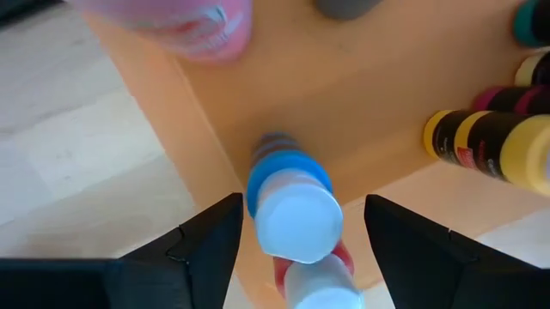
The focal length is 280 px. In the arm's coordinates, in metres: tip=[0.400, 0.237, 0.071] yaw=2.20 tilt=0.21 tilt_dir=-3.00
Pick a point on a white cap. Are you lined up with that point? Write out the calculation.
White cap: at (298, 218)
Spot straight below the gripper: (303, 205)
Gap right in the image ~ -0.007 m
Gap up in the image ~ 0.006 m (as if seen from straight overhead; perspective puts the point's pixel below the landing spot)
Image right, in the arm's axes = (cos(yaw), sin(yaw)) = (cos(2.20), sin(2.20)) = (-0.589, 0.808)
Image up, in the arm's axes = (-sin(yaw), cos(yaw)) = (-0.808, -0.589)
Move = gap right * image right + gap up * image up = -0.007 * (-0.589, 0.808) + 0.006 * (-0.808, -0.589) = (-0.001, -0.009) m
Goal = tip + move = (0.400, 0.237) + (-0.001, -0.009) = (0.399, 0.228) m
Distance to move = sqrt((-0.001)**2 + (-0.009)**2) = 0.009 m
Lined up (within 0.02 m)? 0.009 < 0.02, so yes
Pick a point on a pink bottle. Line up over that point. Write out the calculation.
Pink bottle: at (199, 27)
Spot straight below the gripper: (303, 205)
Gap right in the image ~ -0.032 m
Gap up in the image ~ 0.059 m
Image right, in the arm's axes = (cos(yaw), sin(yaw)) = (cos(2.20), sin(2.20)) = (-0.589, 0.808)
Image up, in the arm's axes = (-sin(yaw), cos(yaw)) = (-0.808, -0.589)
Move = gap right * image right + gap up * image up = -0.032 * (-0.589, 0.808) + 0.059 * (-0.808, -0.589) = (-0.029, -0.061) m
Goal = tip + move = (0.400, 0.237) + (-0.029, -0.061) = (0.371, 0.176) m
Distance to move = sqrt((-0.029)**2 + (-0.061)**2) = 0.068 m
Lined up before moving (within 0.02 m)? 0.068 >= 0.02, so no
